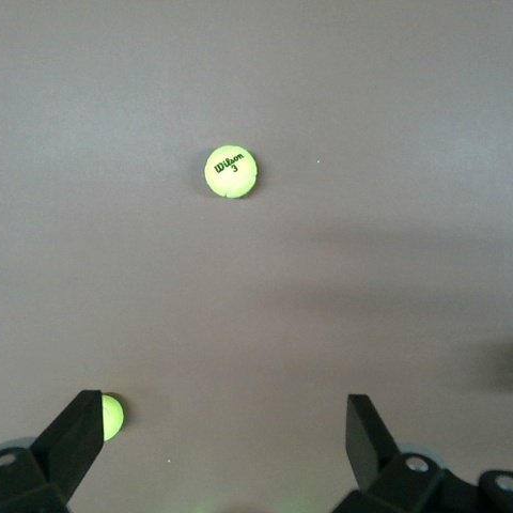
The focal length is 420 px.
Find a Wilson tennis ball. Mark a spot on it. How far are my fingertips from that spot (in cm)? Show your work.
Where the fingertips would meet: pixel (225, 417), depth ≈ 16.4 cm
Wilson tennis ball: pixel (230, 168), depth ≈ 52.7 cm
Forward = object depth - fingertip depth = 52.7 - 16.4 = 36.3 cm
Right of the fingertips ≈ -1.6 cm
Down from the fingertips ≈ -18.0 cm
Distance = sqrt(forward^2 + right^2 + down^2) = sqrt(36.3^2 + (-1.6)^2 + (-18.0)^2) = 40.5 cm
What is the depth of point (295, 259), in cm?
61.2
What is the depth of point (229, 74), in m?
0.565
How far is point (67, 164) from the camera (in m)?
0.590
